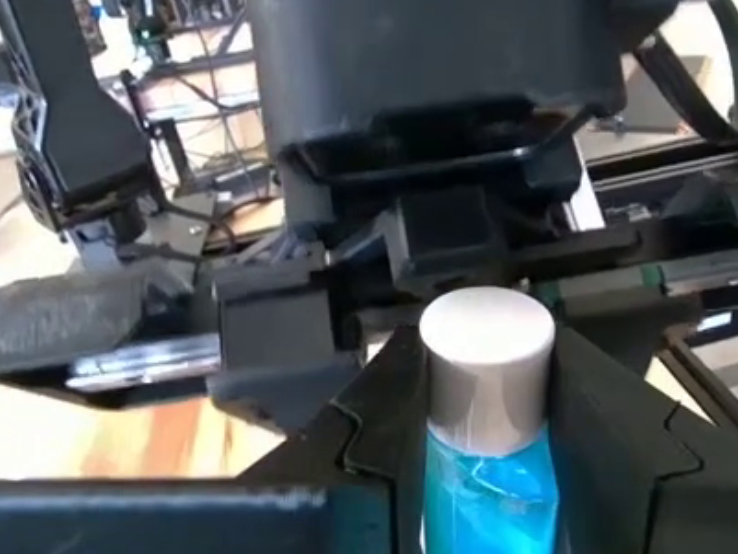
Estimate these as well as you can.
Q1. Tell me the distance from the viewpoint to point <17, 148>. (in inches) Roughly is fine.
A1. 17 inches

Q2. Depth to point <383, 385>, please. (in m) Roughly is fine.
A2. 0.08 metres

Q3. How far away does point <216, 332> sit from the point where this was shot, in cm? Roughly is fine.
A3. 13 centimetres

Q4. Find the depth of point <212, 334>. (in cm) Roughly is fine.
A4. 13 centimetres

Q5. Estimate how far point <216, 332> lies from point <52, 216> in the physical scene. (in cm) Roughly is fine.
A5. 39 centimetres

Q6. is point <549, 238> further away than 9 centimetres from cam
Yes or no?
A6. Yes

